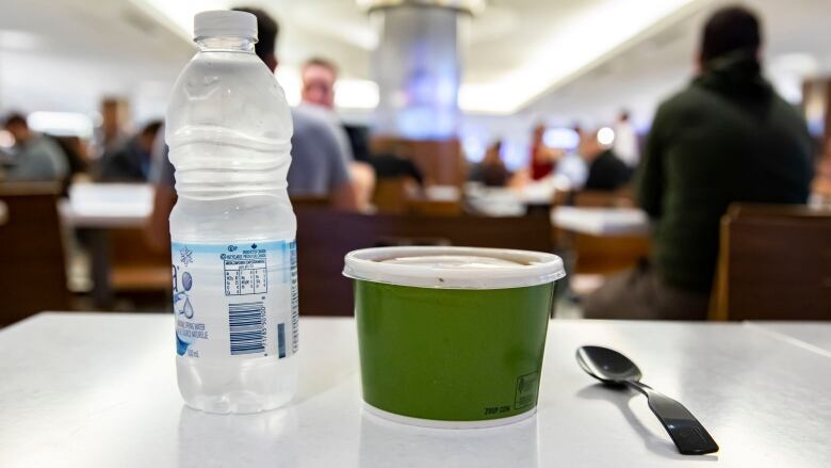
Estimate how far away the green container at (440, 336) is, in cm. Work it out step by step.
Edges: (342, 274), (565, 274)
Physical size across the view ~ 17.7 cm
Size in the image = 565 - 342 = 223 px
Focal length ~ 670 px
Depth = focal length * physical size / size in the image = 670 * 17.7 / 223 = 53.2 cm
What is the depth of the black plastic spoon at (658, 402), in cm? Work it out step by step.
Edges: (584, 345), (710, 454)
Physical size across the view ~ 14.2 cm
Size in the image = sqrt((710 - 584)**2 + (454 - 345)**2) = 167 px
Depth = focal length * physical size / size in the image = 670 * 14.2 / 167 = 57.0 cm
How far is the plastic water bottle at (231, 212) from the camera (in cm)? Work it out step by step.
Edges: (221, 10), (241, 414)
Physical size across the view ~ 34.9 cm
Size in the image = sqrt((241 - 221)**2 + (414 - 10)**2) = 404 px
Depth = focal length * physical size / size in the image = 670 * 34.9 / 404 = 57.9 cm
